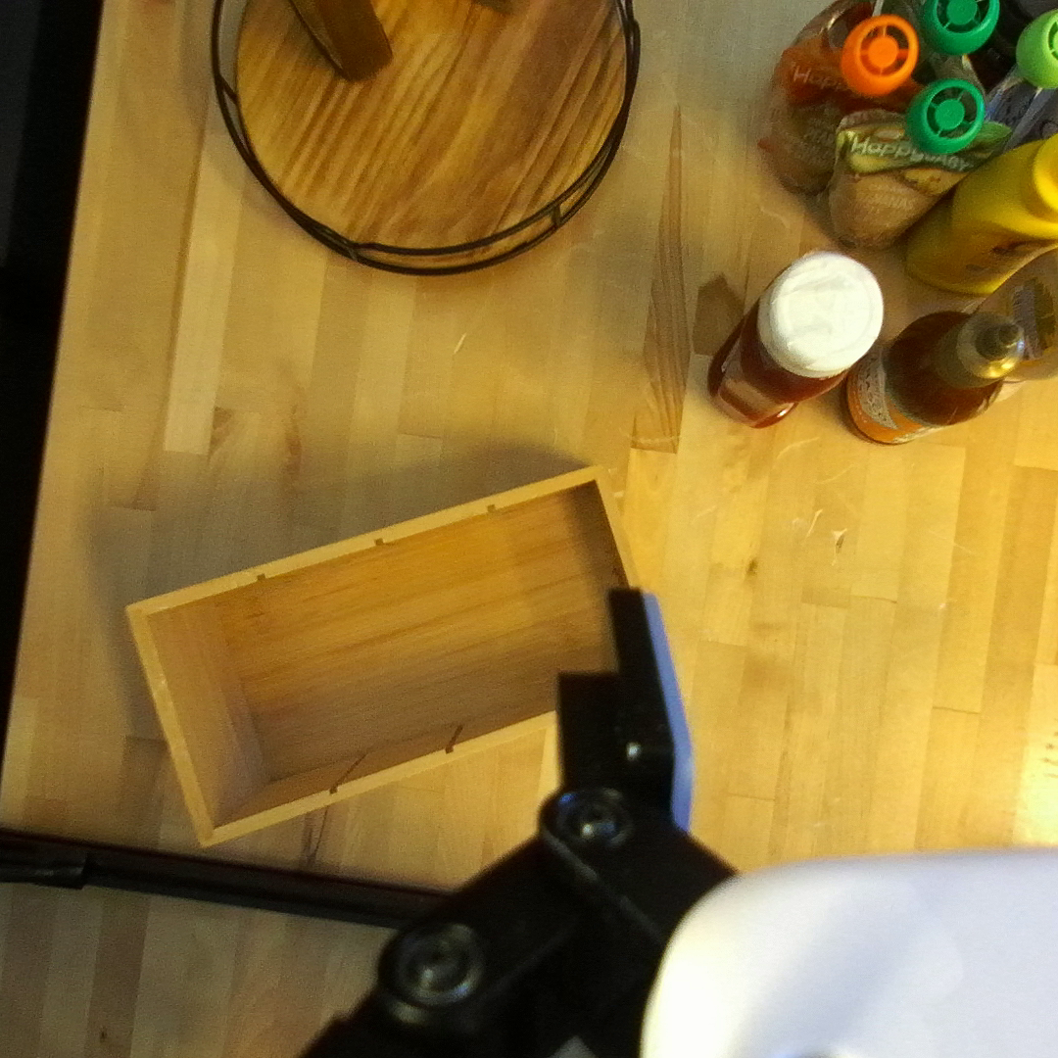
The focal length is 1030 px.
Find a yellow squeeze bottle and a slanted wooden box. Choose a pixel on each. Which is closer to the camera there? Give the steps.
Yellow squeeze bottle: at (1029, 204), depth ≈ 48.7 cm
Slanted wooden box: at (356, 659), depth ≈ 61.4 cm
Comparison: 48.7 < 61.4
Closer: yellow squeeze bottle
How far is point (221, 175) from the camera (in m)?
0.625
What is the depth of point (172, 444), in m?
0.626
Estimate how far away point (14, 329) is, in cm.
82.4
